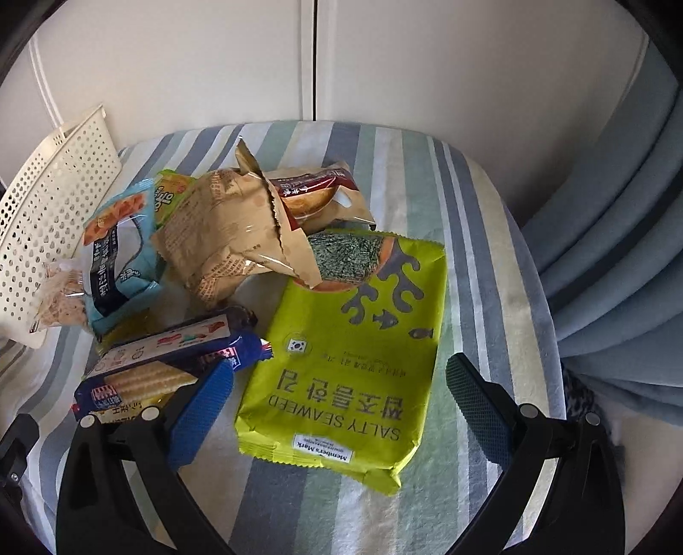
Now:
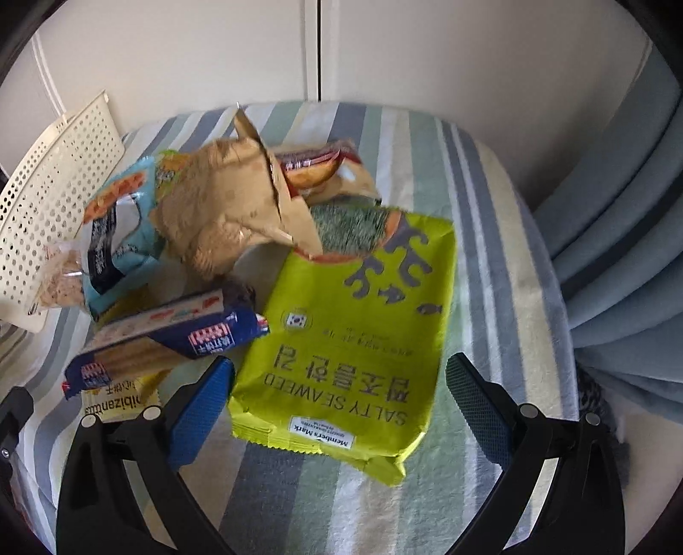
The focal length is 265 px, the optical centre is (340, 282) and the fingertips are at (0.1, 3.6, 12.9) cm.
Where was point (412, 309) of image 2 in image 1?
[405, 334]
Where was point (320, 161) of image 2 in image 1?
[317, 187]
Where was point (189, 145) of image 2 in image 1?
[186, 165]
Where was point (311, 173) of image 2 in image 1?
[308, 198]
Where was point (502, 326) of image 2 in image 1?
[492, 343]
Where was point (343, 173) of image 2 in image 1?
[339, 199]
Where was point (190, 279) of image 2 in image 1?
[193, 303]
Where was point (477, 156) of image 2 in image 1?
[469, 174]
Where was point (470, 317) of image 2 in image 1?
[461, 337]
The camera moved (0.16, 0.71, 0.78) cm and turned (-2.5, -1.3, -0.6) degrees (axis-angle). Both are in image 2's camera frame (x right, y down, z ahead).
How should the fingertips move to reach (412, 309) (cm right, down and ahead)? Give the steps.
Same point in image 1: (405, 334)
Lens distortion: small
Corrected for the turn = (405, 334) rotated by (2.5, 1.3, 0.6) degrees = (410, 323)
Disparity in y = 323 − 309 = 14 px
Pixels from centre = 323 − 282 = 41 px
Depth = (focal length × move down − pixels from centre × move ahead) ÷ disparity = (265 × 0.71 − 41 × 0.78) ÷ 14 = (188.15 − 31.98) ÷ 14 = 156.17 ÷ 14 = 11.2 cm
Right of the camera = (x − centre x) × depth ÷ focal length = (412 − 340) × 11.2 ÷ 265 = 3.0 cm
Down from the camera = (y − centre y) × depth ÷ focal length = (309 − 282) × 11.2 ÷ 265 = 1.1 cm
Offset = (right, down, depth) − fingertips = (3.0, 1.1, 11.2) − (0.1, 3.6, 12.9) = (2.9, -2.5, -1.7) cm
Would the fingertips close on that exact spot? no
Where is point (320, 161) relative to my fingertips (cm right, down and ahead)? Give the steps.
Same point in image 1: (317, 187)
Lens distortion: too large to triangulate
Depth by eye ≈ 16.0 cm
Right of the camera ≈ -1.3 cm
Down from the camera ≈ -7.9 cm
Offset = (right, down, depth) − fingertips = (-1.3, -7.9, 16.0) − (0.1, 3.6, 12.9) = (-1.4, -11.5, 3.1) cm
Would the fingertips close on that exact spot? no
